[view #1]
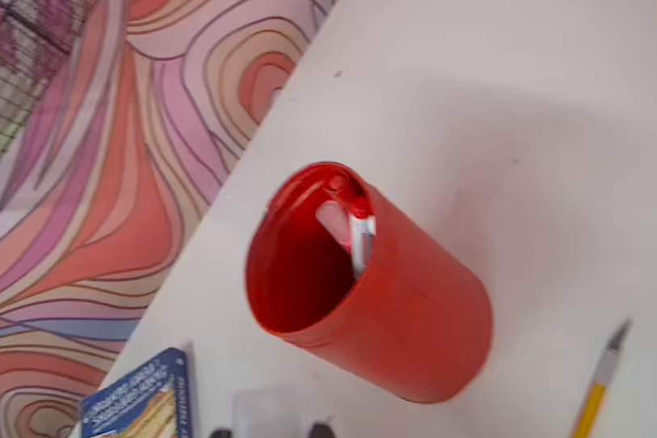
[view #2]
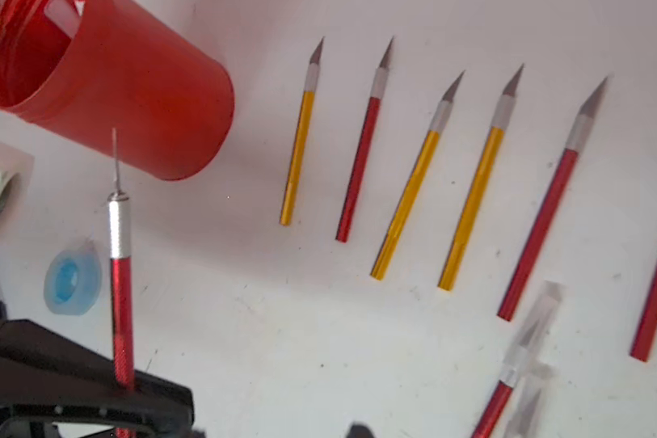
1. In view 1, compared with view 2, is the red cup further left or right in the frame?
right
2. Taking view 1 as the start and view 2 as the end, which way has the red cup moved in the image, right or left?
left
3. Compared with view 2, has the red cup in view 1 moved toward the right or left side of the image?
right
